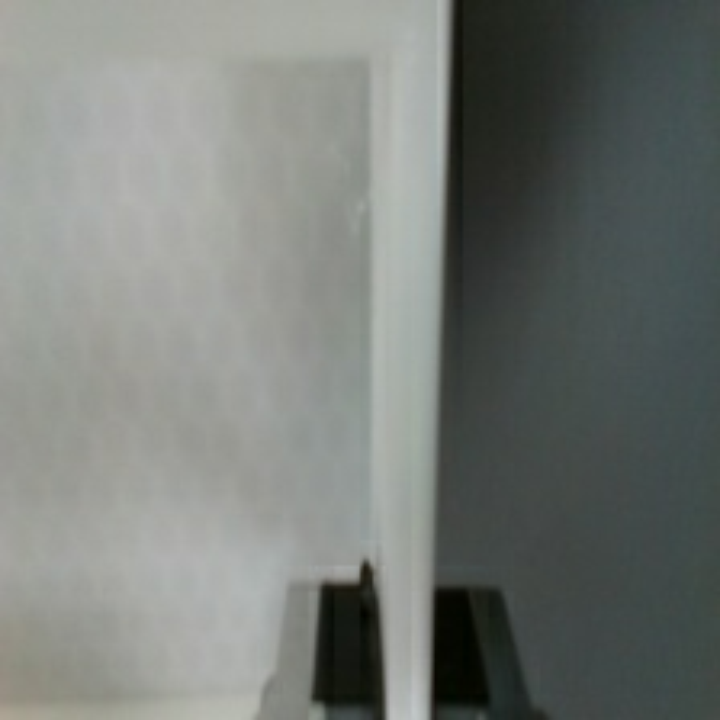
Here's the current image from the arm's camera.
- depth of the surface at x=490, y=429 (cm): 15.2
